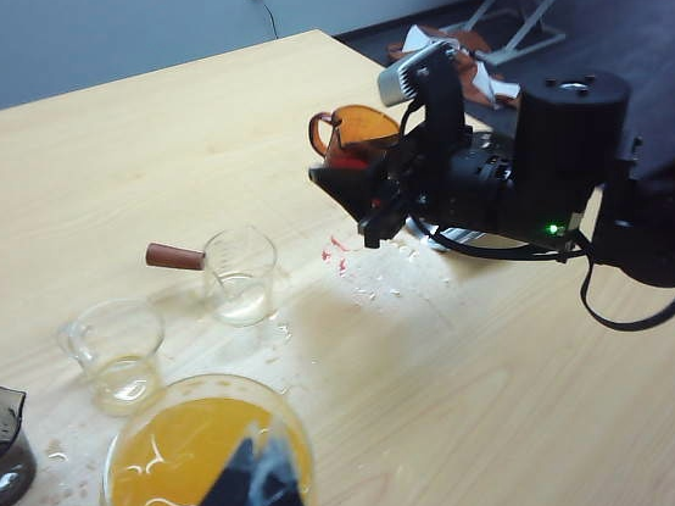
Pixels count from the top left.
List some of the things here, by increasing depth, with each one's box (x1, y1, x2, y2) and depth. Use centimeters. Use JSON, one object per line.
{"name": "clear glass cup", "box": [58, 299, 164, 416], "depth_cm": 43.4}
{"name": "clear glass cup", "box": [203, 226, 277, 327], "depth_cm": 51.4}

